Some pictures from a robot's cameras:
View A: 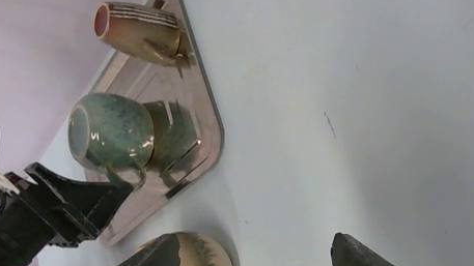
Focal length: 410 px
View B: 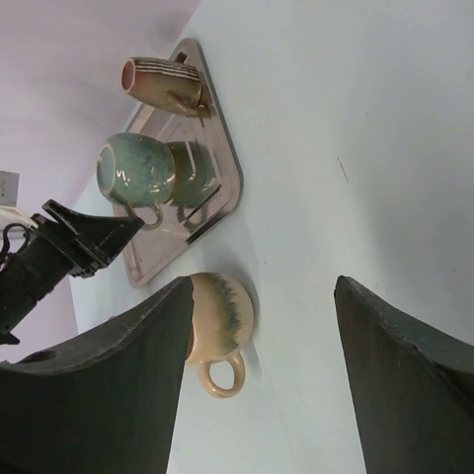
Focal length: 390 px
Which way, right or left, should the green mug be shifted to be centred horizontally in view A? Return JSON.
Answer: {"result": "right"}
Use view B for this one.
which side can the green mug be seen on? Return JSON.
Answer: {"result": "left"}
